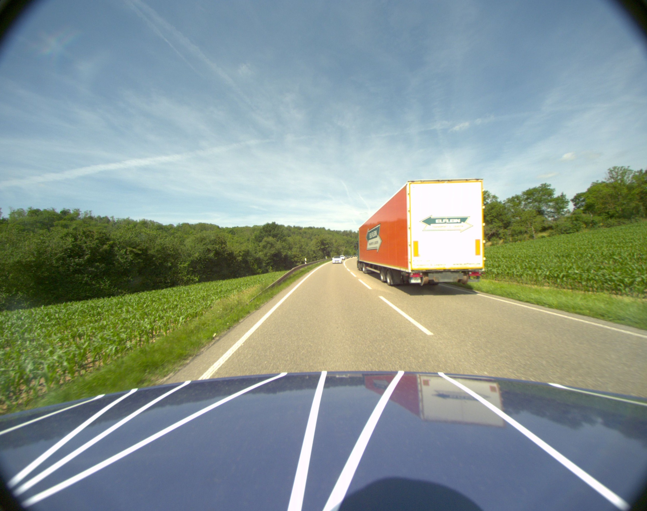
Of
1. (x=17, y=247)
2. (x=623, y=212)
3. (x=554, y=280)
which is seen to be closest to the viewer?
(x=554, y=280)

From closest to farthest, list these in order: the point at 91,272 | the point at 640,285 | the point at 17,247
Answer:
the point at 640,285 < the point at 17,247 < the point at 91,272

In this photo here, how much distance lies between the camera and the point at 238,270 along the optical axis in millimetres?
48110

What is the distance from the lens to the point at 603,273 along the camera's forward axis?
443 inches

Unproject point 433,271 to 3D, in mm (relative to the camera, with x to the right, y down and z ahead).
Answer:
(2959, 352, 6176)

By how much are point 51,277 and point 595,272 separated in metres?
46.5

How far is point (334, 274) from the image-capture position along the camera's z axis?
63.9ft

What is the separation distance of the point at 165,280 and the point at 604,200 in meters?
92.9

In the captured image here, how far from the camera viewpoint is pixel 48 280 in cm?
2515

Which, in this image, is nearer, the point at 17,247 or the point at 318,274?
the point at 318,274

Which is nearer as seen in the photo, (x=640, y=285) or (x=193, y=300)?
(x=640, y=285)

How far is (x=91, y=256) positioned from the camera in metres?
27.5

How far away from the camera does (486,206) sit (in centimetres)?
605

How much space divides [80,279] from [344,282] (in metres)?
33.4

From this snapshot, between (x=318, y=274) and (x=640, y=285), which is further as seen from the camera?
(x=318, y=274)

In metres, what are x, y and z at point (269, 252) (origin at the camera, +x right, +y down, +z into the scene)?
(-13.65, -1.49, 56.46)

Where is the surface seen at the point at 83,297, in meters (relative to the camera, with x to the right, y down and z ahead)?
(-28.55, 4.63, 26.94)

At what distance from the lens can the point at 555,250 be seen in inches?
970

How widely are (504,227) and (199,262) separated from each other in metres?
46.2

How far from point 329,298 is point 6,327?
15.3m

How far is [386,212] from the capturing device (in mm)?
10622

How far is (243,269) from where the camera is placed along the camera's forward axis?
49.2m

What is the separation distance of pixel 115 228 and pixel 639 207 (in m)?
103
